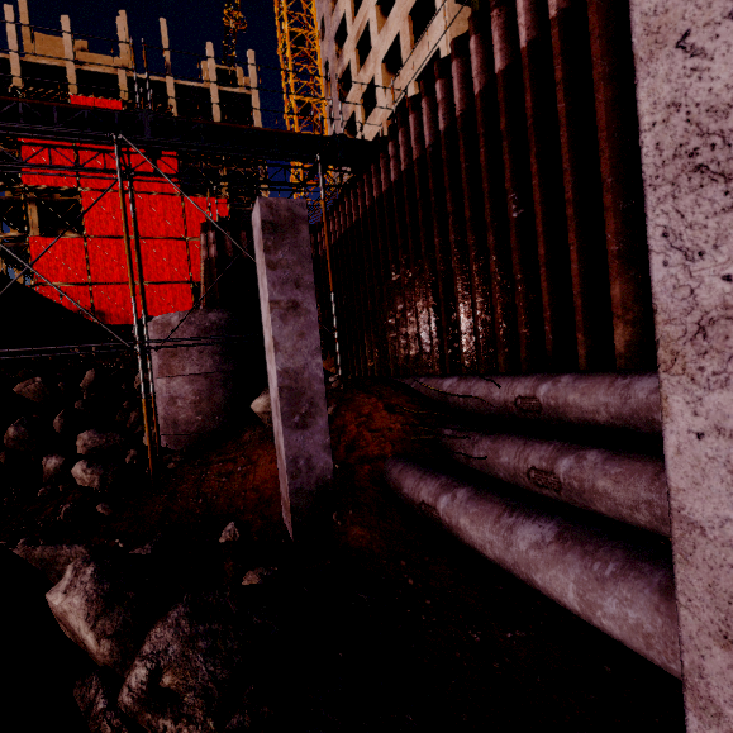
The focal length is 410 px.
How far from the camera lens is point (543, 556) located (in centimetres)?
298

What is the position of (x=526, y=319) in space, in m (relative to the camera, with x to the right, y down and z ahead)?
(2.36, -0.68, 6.06)

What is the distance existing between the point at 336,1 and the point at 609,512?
1888 inches

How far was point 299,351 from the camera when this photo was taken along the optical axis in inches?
197

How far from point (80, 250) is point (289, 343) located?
126 feet

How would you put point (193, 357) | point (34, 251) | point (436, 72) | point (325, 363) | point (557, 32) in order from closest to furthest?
point (557, 32) < point (436, 72) < point (193, 357) < point (325, 363) < point (34, 251)

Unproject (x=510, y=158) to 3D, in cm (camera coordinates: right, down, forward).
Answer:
(211, -303, 606)

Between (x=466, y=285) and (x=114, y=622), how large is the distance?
6761 mm

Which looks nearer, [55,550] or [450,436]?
[55,550]

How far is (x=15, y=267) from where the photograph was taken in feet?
129

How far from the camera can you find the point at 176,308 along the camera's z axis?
3664 cm

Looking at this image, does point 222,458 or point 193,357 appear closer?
point 222,458

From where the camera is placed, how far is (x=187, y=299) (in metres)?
37.0

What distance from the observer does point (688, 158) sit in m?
0.75

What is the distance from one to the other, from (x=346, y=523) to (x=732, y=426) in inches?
179

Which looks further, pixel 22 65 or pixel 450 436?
pixel 22 65

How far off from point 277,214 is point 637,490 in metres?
4.66

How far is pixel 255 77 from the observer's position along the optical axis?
4206cm

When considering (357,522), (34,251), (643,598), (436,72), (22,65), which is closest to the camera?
(643,598)

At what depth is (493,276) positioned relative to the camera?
658cm

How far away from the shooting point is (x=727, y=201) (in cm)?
70

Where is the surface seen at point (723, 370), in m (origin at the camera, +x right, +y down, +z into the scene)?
(0.63, 0.01, 0.73)

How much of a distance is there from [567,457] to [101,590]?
154 inches
